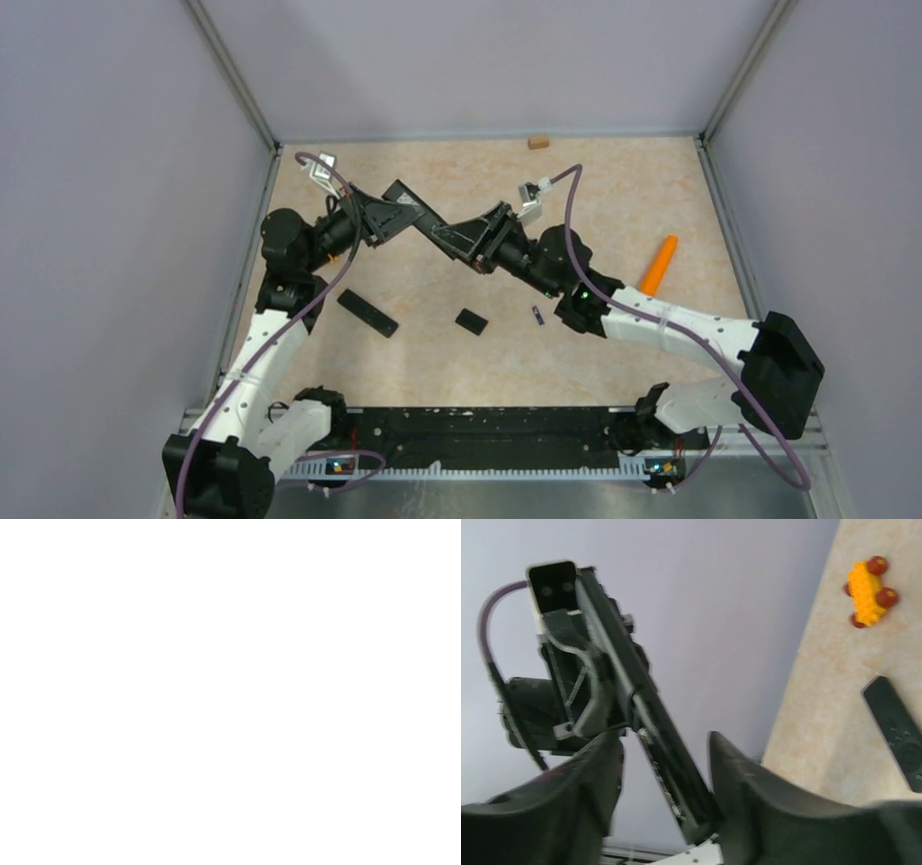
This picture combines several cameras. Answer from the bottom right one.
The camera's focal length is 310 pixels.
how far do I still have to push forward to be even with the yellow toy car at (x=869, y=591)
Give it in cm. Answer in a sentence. The approach-axis offset between the TCP and the yellow toy car at (x=869, y=591) is 31.0 cm.
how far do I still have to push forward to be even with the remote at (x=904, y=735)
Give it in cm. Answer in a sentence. The approach-axis offset between the TCP and the remote at (x=904, y=735) is 11.2 cm.
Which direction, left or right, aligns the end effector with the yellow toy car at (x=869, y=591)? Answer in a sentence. Horizontally, the yellow toy car at (x=869, y=591) is offset from the gripper to the right.
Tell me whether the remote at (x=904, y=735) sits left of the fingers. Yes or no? No
